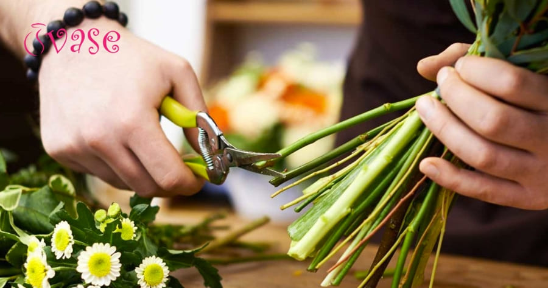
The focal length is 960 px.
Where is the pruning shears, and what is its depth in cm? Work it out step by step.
Pixel: (214, 145)
Edges: (161, 106), (282, 176)
Size in the image = √((282 - 161)² + (176 - 106)²) = 140 px
Actual size ≈ 9.5 cm
Distance = focal length · actual size / size in the image = 960 · 9.5 / 140 = 65.1 cm
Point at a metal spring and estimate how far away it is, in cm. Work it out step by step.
Pixel: (205, 148)
Edges: (200, 128), (210, 168)
Size in the image = √((210 - 200)² + (168 - 128)²) = 41 px
Actual size ≈ 2.9 cm
Distance = focal length · actual size / size in the image = 960 · 2.9 / 41 = 67.9 cm
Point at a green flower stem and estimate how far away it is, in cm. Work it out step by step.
Pixel: (347, 125)
Edges: (257, 164), (430, 92)
Size in the image = √((430 - 257)² + (164 - 92)²) = 187 px
Actual size ≈ 11.7 cm
Distance = focal length · actual size / size in the image = 960 · 11.7 / 187 = 60.1 cm
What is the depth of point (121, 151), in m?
0.656
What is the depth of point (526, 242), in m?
0.902
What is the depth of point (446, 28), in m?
0.855
